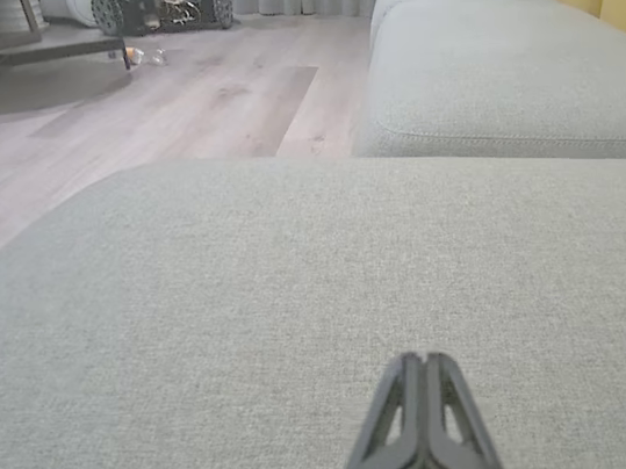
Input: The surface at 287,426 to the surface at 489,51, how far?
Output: The straight-line distance between the surface at 287,426 and the surface at 489,51 is 79.7 cm.
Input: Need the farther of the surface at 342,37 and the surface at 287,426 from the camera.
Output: Of the surface at 342,37 and the surface at 287,426, the one sitting further away is the surface at 342,37.
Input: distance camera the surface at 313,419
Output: The distance between the lens and the surface at 313,419 is 23.6 cm.
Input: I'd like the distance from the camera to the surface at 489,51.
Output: Seen from the camera, the surface at 489,51 lies at a depth of 88.6 cm.
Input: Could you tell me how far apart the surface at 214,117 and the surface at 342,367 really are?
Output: Between the surface at 214,117 and the surface at 342,367, the distance is 173.2 cm.
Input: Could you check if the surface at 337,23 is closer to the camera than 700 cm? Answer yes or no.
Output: yes
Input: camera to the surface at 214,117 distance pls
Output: The estimated depth of the surface at 214,117 from the camera is 191.3 cm.
